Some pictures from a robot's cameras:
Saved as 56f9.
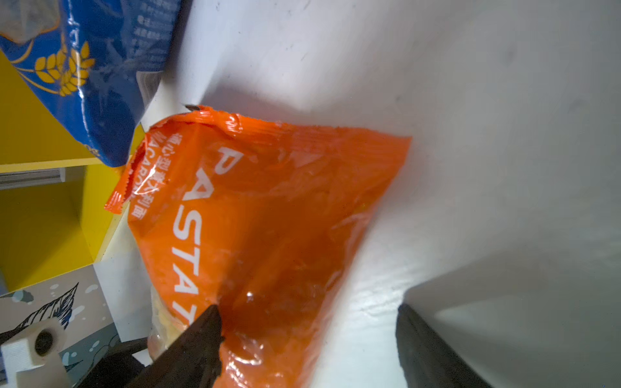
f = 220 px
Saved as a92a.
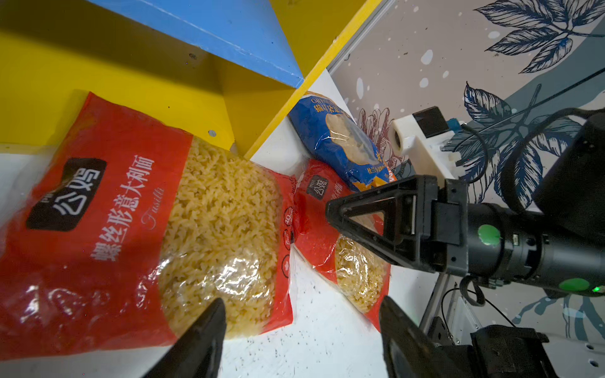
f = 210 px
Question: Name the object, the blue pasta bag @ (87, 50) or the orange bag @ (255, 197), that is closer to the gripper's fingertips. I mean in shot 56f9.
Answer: The orange bag

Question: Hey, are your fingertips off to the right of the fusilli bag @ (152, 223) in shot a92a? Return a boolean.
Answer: True

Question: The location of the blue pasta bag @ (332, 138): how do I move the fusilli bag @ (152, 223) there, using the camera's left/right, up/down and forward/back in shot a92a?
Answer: Right by 0.167 m, up by 0.104 m and forward by 0.223 m

